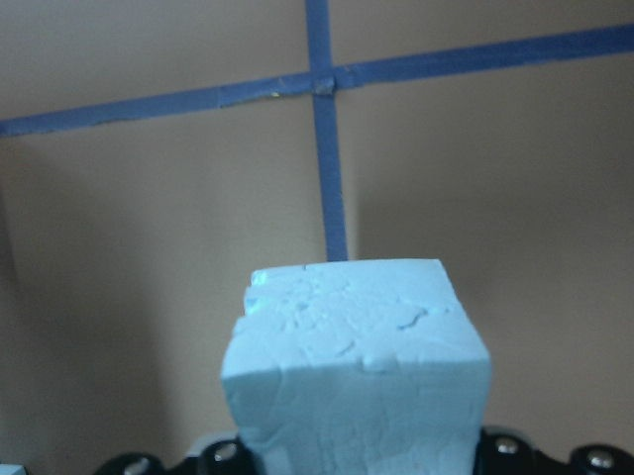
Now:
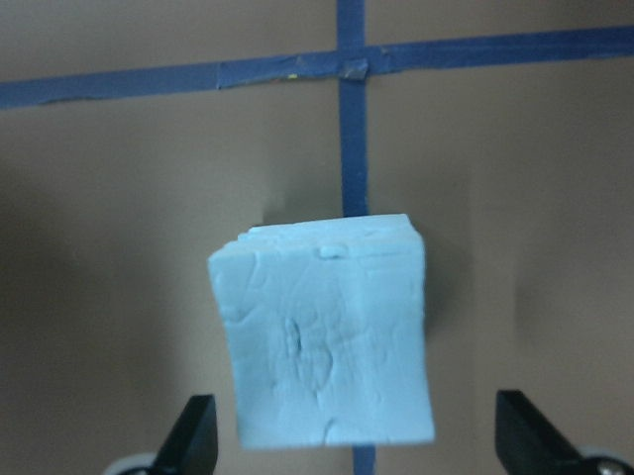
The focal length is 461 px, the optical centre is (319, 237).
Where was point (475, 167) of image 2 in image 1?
[428, 164]
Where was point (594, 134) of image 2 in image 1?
[532, 131]
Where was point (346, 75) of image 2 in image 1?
[317, 91]
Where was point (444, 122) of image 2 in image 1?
[400, 126]
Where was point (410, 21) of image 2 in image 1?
[368, 43]
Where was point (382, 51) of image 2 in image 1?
[347, 70]
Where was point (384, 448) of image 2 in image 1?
hidden
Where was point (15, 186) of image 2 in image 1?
[74, 189]
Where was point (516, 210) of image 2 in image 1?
[466, 199]
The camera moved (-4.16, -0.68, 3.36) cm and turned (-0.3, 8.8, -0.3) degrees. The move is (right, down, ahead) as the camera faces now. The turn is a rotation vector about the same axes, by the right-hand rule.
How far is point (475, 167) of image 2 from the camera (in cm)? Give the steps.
Same point in image 1: (428, 164)
Lens distortion: small
With the camera's turn undone = (428, 164) rotated by (0.3, -8.8, 0.3) degrees = (356, 164)
Shift in x = 356 - 475 = -119 px
Pixels from centre = 356 - 319 = 37 px
Depth = (focal length * move right - pixels from centre * move ahead) / shift = (461 * (-4.16) - 37 * 3.36) / (-119) = (-1917.76 - 124.32) / (-119) = -2042.08 / (-119) = 17.2 cm
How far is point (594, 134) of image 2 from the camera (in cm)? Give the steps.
Same point in image 1: (532, 131)
Lens distortion: small
With the camera's turn undone = (532, 131) rotated by (0.3, -8.8, 0.3) degrees = (452, 135)
Shift in x = 452 - 594 = -142 px
Pixels from centre = 452 - 319 = 133 px
Depth = (focal length * move right - pixels from centre * move ahead) / shift = (461 * (-4.16) - 133 * 3.36) / (-142) = (-1917.76 - 446.88) / (-142) = -2364.64 / (-142) = 16.7 cm
